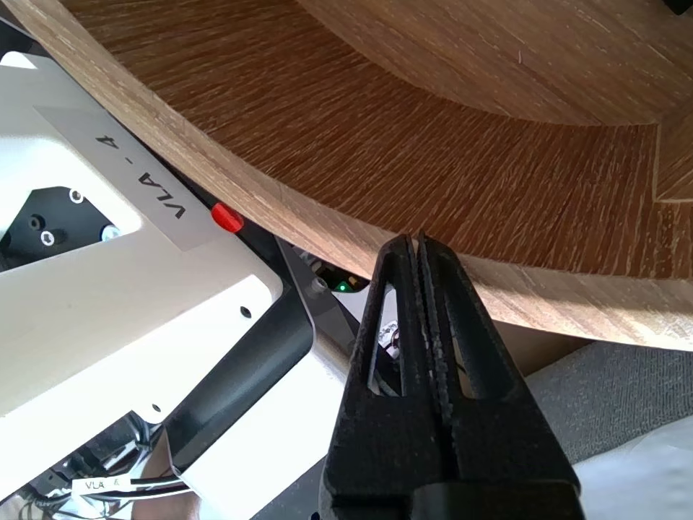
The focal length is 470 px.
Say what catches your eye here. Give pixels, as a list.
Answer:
- drawer (452, 181)

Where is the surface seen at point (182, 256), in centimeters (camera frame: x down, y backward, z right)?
(-0.2, -23.6, -8.1)

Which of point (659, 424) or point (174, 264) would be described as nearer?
point (174, 264)

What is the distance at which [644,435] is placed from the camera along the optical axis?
0.39 meters

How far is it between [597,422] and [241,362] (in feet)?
1.17

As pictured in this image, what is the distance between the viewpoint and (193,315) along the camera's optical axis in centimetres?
21.9

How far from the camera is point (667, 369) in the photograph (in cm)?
42.9

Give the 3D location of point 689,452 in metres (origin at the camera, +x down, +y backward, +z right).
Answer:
(0.156, -0.359, 0.278)

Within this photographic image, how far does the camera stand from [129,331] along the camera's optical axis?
18.0 cm

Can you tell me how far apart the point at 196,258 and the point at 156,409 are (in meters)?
0.14

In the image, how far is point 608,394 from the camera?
0.46 m

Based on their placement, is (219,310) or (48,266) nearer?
(48,266)

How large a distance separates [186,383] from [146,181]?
13.5cm

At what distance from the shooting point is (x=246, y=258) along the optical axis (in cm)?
27.3

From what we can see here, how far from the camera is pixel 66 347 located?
159mm

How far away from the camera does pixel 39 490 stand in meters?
0.33

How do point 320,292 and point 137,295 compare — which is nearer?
point 137,295

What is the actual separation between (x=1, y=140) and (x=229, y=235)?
114 mm
